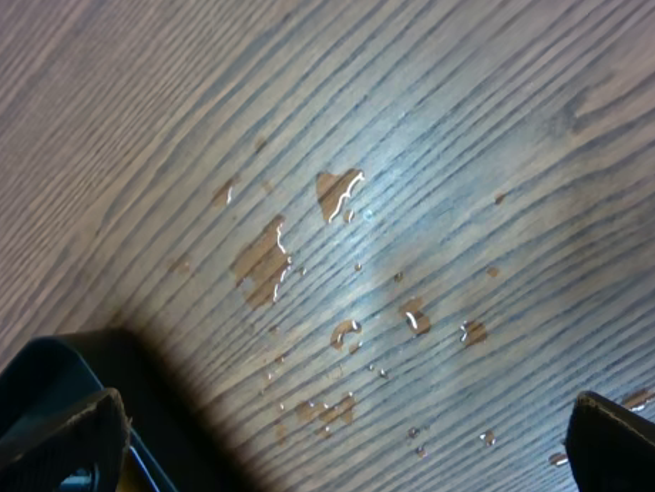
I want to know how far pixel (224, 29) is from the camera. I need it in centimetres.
23.0 cm

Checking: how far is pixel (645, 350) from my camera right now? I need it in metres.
0.180 m

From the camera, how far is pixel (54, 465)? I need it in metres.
0.075 m

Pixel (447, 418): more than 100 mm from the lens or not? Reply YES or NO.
YES

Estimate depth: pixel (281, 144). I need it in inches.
8.8 in

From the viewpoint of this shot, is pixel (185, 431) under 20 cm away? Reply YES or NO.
NO

